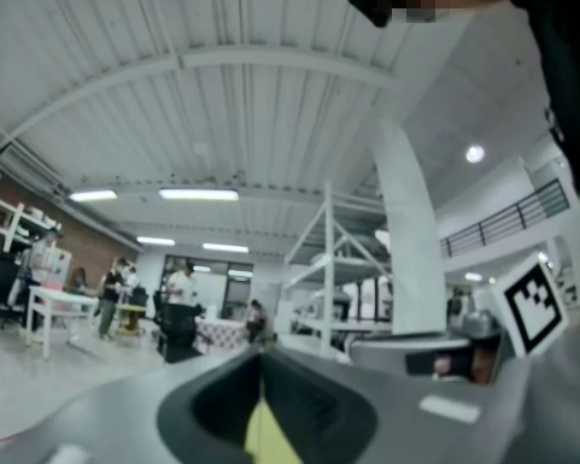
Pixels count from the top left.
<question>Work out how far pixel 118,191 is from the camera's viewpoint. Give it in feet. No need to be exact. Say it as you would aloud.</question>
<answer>eight feet</answer>
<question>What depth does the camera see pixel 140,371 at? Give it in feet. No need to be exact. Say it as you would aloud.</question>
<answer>four feet</answer>
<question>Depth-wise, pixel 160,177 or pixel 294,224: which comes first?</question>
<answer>pixel 160,177</answer>
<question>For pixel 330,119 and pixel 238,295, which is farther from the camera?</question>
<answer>pixel 238,295</answer>
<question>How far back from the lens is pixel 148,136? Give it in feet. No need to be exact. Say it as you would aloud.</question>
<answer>six feet</answer>
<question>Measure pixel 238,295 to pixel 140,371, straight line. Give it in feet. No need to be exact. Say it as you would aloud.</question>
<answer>eleven feet</answer>
